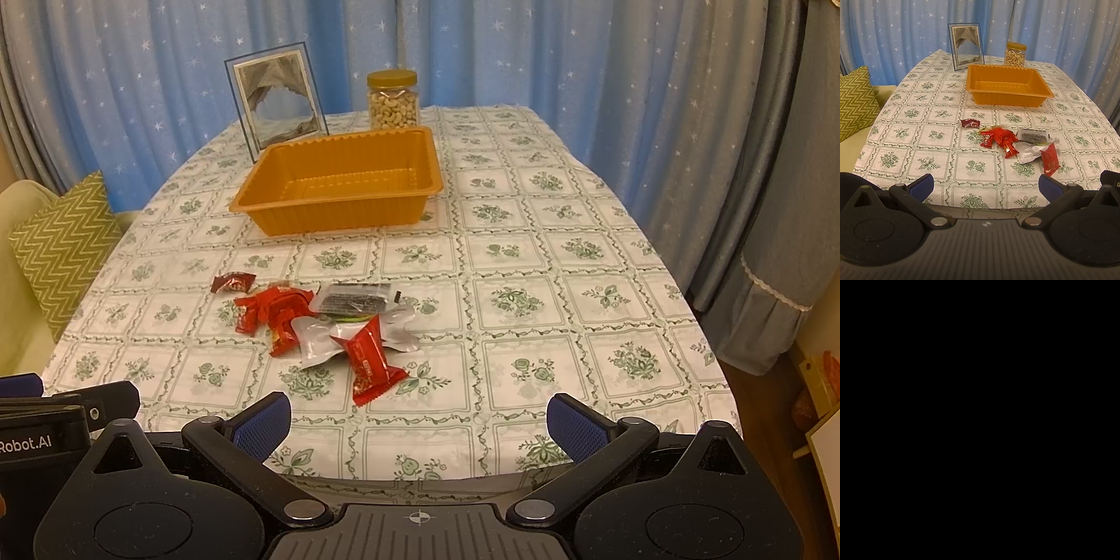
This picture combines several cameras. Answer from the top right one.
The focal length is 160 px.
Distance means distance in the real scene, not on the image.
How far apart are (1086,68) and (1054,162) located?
3.353 ft

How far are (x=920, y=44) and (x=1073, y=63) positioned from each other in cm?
109.3

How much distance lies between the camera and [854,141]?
2.559ft

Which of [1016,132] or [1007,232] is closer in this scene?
[1007,232]

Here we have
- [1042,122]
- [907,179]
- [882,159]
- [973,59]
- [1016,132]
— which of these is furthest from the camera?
[973,59]

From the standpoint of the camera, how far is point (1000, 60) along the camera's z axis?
83.9 centimetres

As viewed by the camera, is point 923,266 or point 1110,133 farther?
point 1110,133

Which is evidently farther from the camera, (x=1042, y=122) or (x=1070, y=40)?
(x=1070, y=40)

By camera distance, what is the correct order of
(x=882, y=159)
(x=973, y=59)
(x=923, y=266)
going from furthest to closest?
(x=973, y=59), (x=882, y=159), (x=923, y=266)

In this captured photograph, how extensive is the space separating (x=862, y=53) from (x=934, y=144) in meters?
1.12

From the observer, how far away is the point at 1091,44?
30.42 inches

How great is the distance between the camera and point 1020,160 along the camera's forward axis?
0.35 metres

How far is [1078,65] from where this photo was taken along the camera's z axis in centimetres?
95.5

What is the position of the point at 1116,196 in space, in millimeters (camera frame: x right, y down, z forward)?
(76, 33, 62)

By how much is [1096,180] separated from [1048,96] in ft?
0.93

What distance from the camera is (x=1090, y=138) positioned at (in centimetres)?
41.0

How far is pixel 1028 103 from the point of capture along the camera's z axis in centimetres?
48.8

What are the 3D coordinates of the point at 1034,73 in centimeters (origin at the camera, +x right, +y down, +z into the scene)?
(21.4, -26.4, 57.2)

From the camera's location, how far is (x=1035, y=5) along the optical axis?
68.6cm

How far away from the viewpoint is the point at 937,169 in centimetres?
32.6

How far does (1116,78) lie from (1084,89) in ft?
1.38

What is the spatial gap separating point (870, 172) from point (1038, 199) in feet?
1.20

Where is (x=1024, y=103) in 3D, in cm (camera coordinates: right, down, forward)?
(14.1, -11.6, 49.1)
